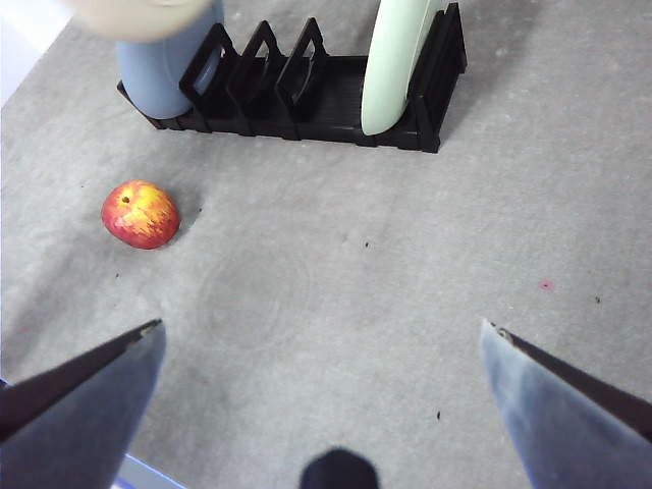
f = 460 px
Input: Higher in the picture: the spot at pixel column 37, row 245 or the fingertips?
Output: the spot at pixel column 37, row 245
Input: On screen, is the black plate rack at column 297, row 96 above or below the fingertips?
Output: above
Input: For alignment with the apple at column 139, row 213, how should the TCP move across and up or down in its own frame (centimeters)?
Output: 20.3 cm left / 7.3 cm down
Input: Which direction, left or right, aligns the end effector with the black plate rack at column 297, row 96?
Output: left
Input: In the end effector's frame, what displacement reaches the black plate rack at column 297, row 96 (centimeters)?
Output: 4.0 cm left / 3.9 cm up / 43.3 cm forward
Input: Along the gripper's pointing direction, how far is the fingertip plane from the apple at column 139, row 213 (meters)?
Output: 0.345 m
